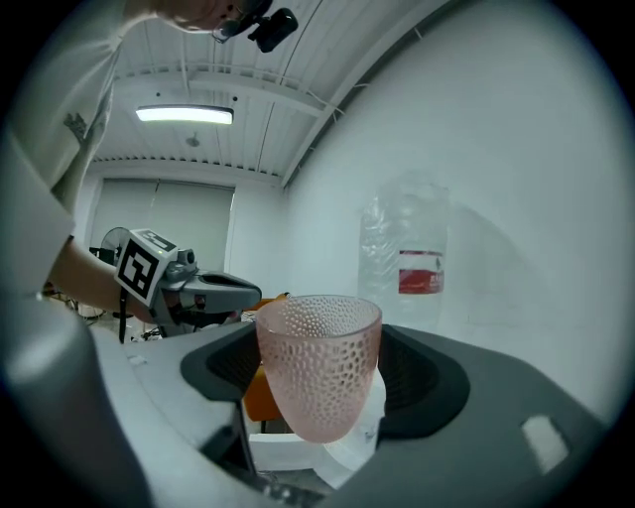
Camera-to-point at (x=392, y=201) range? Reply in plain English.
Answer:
Around 366 mm.
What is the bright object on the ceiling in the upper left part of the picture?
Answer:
a ceiling light
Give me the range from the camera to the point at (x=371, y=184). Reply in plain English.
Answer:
Approximately 918 mm.
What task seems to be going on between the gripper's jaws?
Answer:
gripping a cup
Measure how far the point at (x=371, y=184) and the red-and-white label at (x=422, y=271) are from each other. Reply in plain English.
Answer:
Approximately 785 mm.
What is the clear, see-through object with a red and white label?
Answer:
It is a large plastic bottle.
